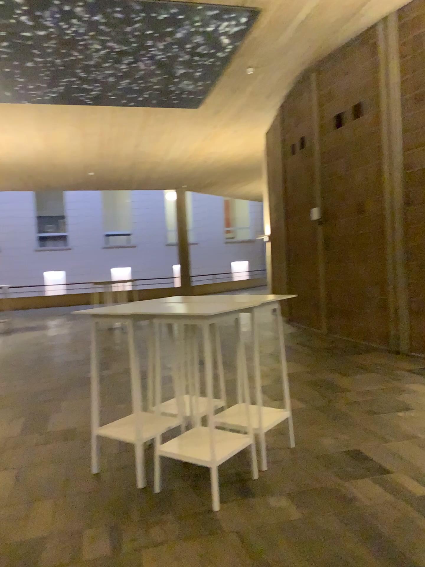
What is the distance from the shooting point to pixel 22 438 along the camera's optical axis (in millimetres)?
4109

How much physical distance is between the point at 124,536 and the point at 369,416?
2.49 metres

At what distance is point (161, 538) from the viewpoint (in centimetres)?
253

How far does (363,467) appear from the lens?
320cm

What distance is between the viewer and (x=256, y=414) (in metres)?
3.46

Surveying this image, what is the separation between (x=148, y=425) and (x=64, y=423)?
1.38 m

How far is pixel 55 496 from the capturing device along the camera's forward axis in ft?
10.0

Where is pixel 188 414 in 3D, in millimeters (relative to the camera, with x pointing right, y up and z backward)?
(-182, -1066, -3666)

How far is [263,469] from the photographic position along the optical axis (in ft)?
10.7

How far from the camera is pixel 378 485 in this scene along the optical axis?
2949mm

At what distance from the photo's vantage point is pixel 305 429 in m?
4.00

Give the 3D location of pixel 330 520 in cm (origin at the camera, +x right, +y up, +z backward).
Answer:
(65, -134, -259)

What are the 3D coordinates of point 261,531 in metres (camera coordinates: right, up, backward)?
(0.27, -1.37, -2.53)

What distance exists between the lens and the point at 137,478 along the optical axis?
318cm
